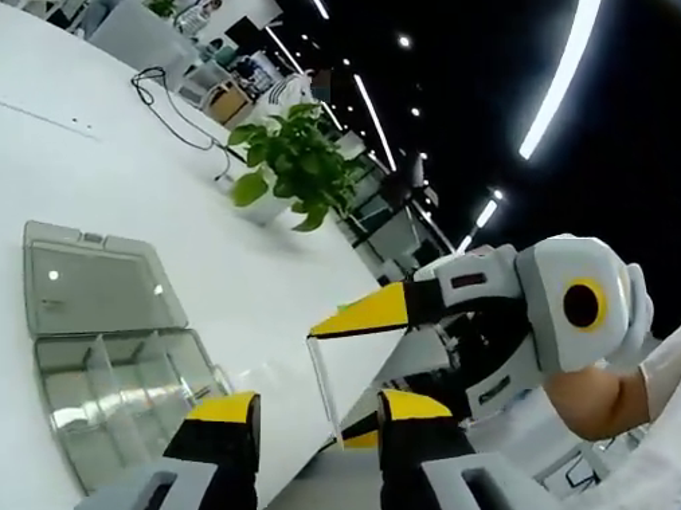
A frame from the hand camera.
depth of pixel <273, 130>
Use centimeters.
62 cm
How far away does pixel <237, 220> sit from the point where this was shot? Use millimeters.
614 mm
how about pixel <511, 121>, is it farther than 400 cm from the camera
no
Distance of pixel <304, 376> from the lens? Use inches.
17 in
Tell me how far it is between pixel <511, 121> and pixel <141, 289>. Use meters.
3.75 m
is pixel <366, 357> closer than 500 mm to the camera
no
